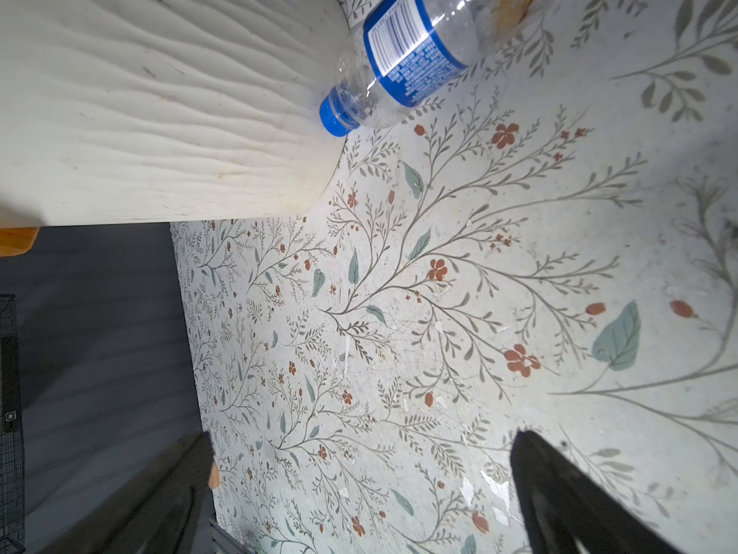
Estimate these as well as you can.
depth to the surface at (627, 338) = 0.154 meters
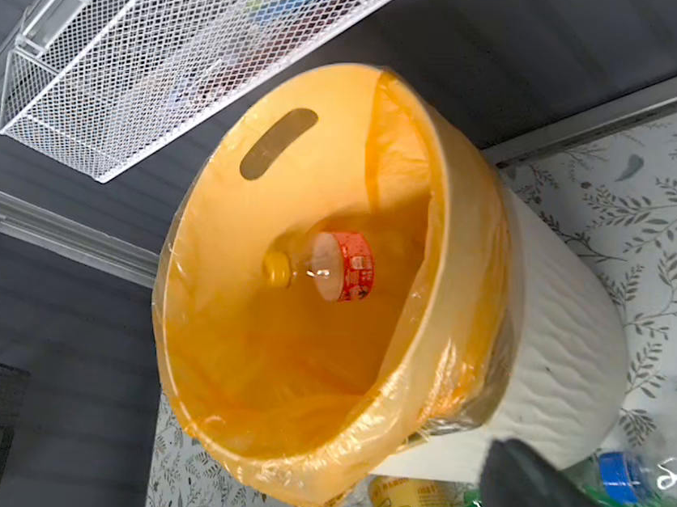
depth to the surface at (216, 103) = 0.379 meters
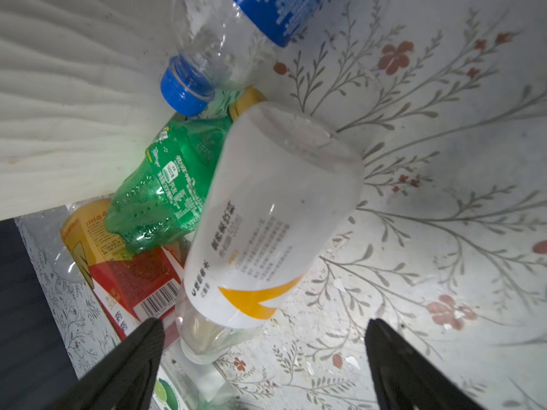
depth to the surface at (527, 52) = 0.094 meters
